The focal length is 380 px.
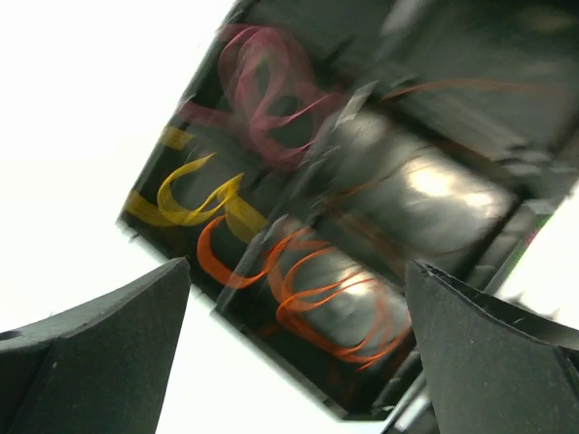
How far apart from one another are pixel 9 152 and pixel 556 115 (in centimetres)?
64.5

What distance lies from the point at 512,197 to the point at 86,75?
0.499 metres

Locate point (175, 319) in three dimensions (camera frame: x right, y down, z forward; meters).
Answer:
(-0.039, 0.035, 0.131)

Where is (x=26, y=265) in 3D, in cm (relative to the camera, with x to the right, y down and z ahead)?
(-35.6, 6.5, 51.8)

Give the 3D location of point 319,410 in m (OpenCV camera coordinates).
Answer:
(0.031, 0.199, 0.386)

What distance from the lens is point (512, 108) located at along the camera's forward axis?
12.79 inches

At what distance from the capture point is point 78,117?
1.593 feet

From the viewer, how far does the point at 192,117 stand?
39.5 cm

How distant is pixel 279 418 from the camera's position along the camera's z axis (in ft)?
1.315

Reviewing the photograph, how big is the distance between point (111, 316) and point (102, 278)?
437mm

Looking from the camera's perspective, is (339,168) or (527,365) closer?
(527,365)

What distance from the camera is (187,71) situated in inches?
17.04

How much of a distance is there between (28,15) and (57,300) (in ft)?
1.240

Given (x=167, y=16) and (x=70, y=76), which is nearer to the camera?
(x=167, y=16)

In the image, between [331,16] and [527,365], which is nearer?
[527,365]

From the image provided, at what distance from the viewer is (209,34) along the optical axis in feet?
1.387

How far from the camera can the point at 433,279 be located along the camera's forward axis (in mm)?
114

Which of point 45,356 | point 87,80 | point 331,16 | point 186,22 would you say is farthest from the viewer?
point 87,80

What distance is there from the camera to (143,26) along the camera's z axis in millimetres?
452

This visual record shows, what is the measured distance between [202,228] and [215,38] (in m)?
0.194

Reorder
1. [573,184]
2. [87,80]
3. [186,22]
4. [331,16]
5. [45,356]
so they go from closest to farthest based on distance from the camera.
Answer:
1. [45,356]
2. [573,184]
3. [331,16]
4. [186,22]
5. [87,80]

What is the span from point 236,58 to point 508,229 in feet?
0.997

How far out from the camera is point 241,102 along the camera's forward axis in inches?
15.92
